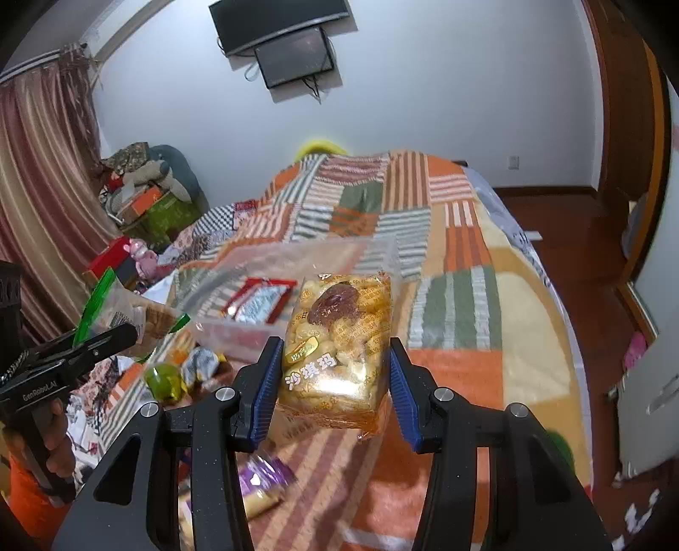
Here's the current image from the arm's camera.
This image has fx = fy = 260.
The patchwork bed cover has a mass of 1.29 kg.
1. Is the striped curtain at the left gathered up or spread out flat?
Gathered in folds
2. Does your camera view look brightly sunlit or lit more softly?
Lit more softly
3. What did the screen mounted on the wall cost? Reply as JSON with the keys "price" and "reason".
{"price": null, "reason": "A photo can't show what the screen cost."}
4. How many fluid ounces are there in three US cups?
Three US cups hold 24 US fluid ounces.
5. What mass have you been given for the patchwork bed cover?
1.29 kg
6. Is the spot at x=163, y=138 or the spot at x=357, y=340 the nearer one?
the spot at x=357, y=340
